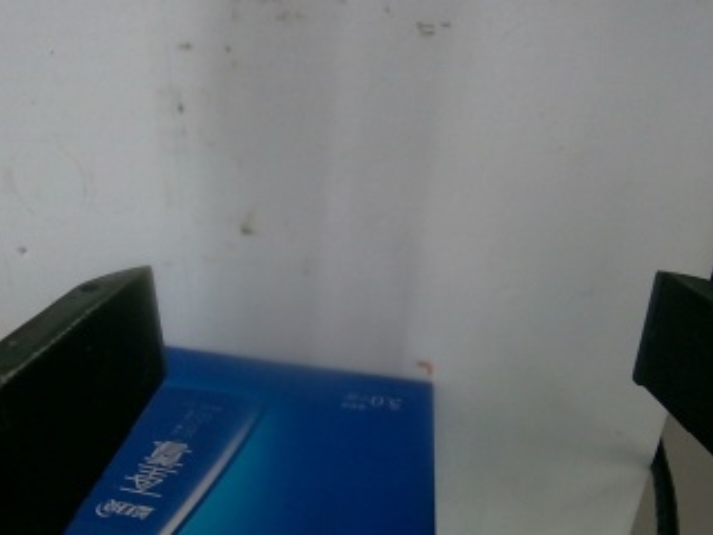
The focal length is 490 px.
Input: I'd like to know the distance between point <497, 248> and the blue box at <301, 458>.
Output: 0.150 metres
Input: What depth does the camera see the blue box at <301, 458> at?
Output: 0.229 metres
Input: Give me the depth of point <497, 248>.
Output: 0.268 metres
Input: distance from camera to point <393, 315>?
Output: 0.289 metres
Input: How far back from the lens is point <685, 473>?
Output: 0.298 metres
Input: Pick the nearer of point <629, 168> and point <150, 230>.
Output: point <629, 168>
